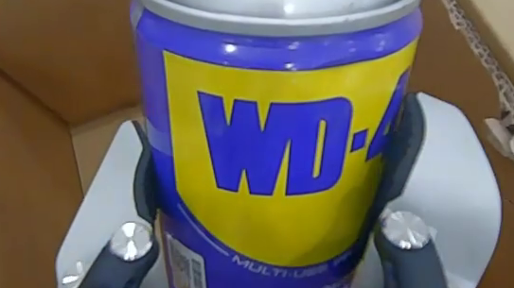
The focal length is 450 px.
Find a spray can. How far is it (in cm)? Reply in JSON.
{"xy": [276, 19], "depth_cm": 7.8}
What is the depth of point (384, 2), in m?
0.088
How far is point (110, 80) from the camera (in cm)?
31.4
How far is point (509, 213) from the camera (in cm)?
19.6
